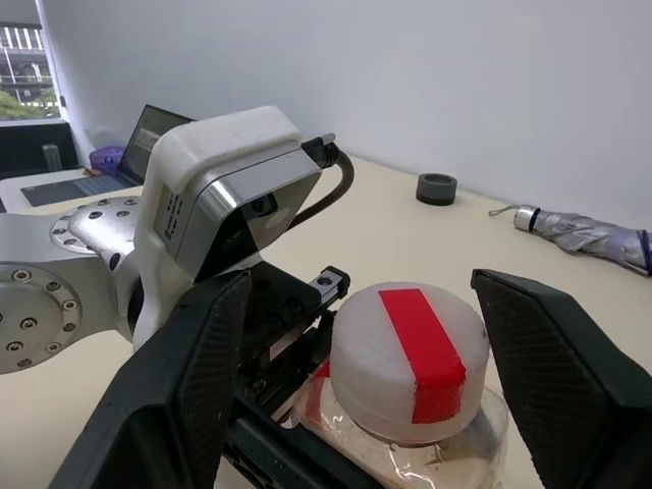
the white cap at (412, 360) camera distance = 9.1 centimeters
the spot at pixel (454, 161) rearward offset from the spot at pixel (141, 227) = 60.3 centimeters
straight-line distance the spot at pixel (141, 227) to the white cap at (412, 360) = 9.6 centimeters
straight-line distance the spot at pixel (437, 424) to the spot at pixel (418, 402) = 0.9 centimeters
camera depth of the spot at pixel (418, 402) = 8.9 centimeters
